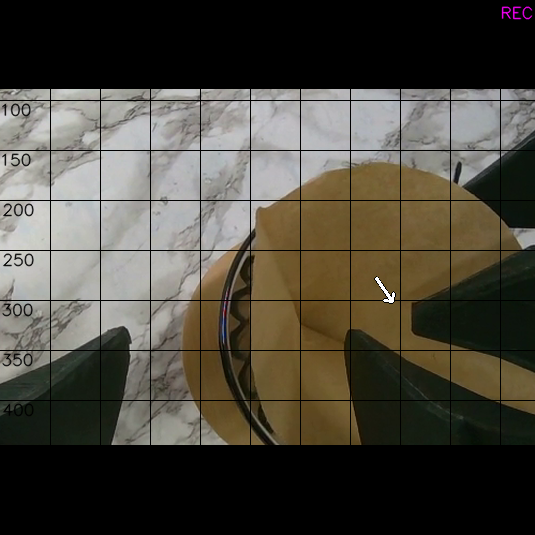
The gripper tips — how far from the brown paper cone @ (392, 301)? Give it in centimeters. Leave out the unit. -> 6.1
